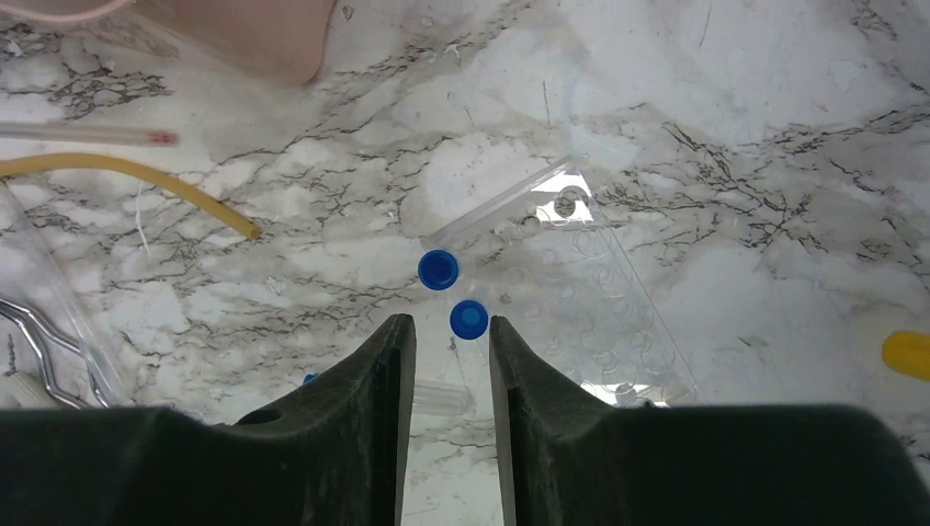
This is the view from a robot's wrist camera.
> Excluding the object nearer the left edge of the view, which one remains, the curved tan rubber tube at column 53, row 161 or the blue cap at column 469, row 312?
The blue cap
> Should the camera pan right to bring the curved tan rubber tube at column 53, row 161 to the centre of the shot?
No
> If the camera moved only as far as the blue cap at column 469, row 312 is away, would it still fall short of the curved tan rubber tube at column 53, row 161?
Yes
> In a depth map where nearer surfaces are rendered brighter, which of the blue cap at column 469, row 312 or the curved tan rubber tube at column 53, row 161 would appear darker?
The curved tan rubber tube
